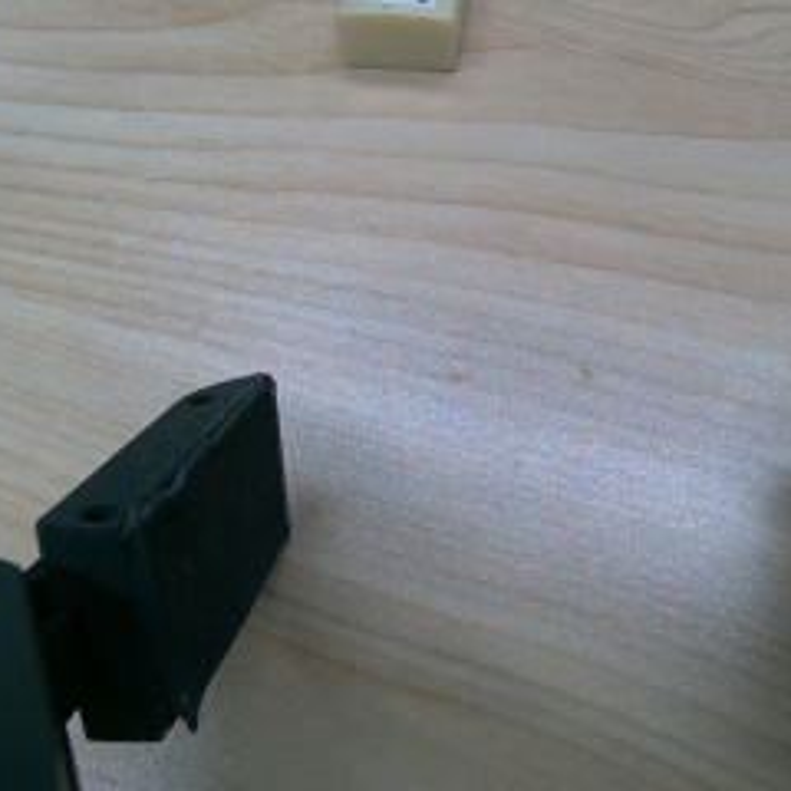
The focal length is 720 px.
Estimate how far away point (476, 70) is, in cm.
14.5
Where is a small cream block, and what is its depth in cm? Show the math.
Pixel: (400, 34)
Endpoints: (341, 36), (459, 36)
Size in pixels = 459 - 341 = 118 px
Actual size: about 2.3 cm
Distance = focal length * actual size / size in pixels = 720 * 2.3 / 118 = 14.0 cm
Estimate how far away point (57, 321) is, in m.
0.117
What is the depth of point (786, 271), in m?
0.122
